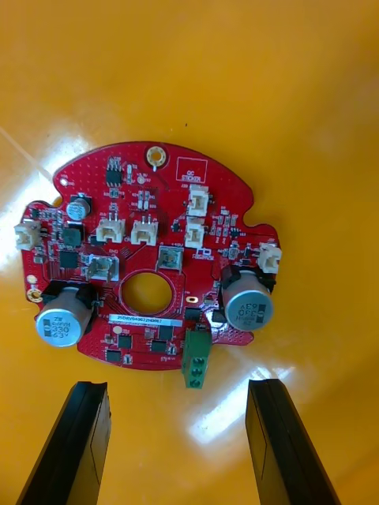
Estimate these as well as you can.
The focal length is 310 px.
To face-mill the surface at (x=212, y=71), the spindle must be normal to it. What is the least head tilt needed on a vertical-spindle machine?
0 deg

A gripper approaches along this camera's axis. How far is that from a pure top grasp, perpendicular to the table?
15 deg

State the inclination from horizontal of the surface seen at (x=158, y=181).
7 deg

